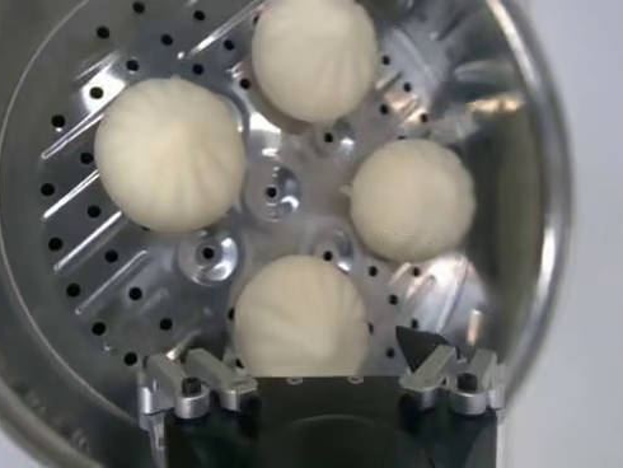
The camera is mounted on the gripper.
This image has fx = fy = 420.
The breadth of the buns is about 7 cm.
